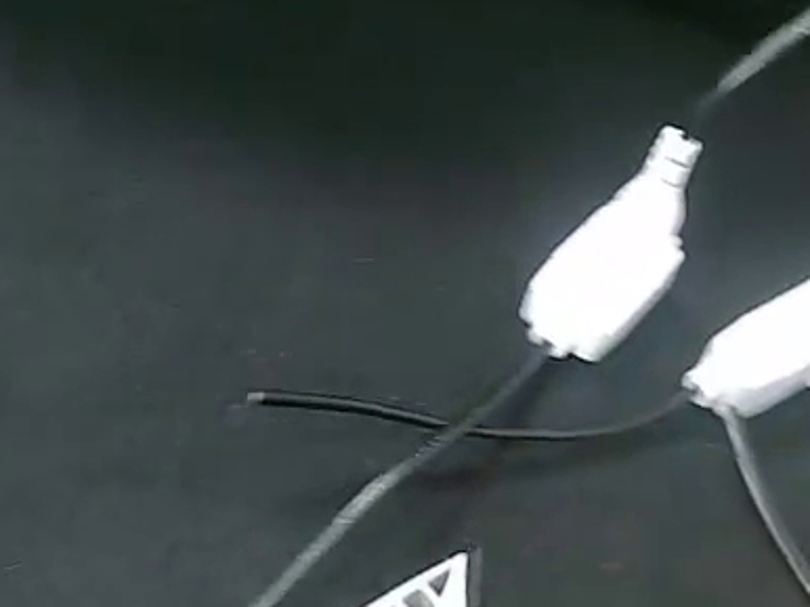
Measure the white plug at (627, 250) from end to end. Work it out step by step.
True size ~ 6.7 cm
Edges: (544, 344), (685, 186)
Size in pixels = sqrt((685 - 544)**2 + (344 - 186)**2) = 212 px
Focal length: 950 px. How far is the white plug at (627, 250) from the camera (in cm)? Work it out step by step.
Depth = focal length * true size / size in pixels = 950 * 6.7 / 212 = 30.0 cm
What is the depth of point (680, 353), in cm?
30.7
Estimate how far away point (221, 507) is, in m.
0.245
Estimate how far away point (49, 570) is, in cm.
22.7
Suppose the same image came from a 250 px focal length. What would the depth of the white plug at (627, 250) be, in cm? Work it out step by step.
Depth = focal length * true size / size in pixels = 250 * 6.7 / 212 = 7.9 cm
